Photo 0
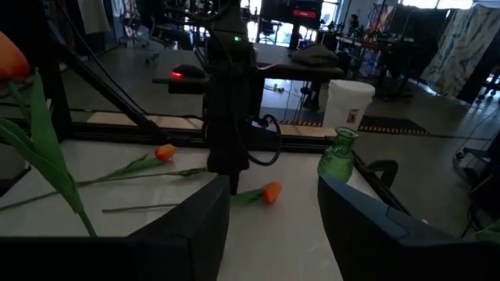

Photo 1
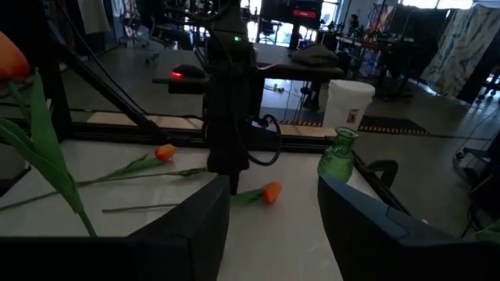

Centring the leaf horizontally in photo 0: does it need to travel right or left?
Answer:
Right
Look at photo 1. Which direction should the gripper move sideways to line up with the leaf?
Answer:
Left
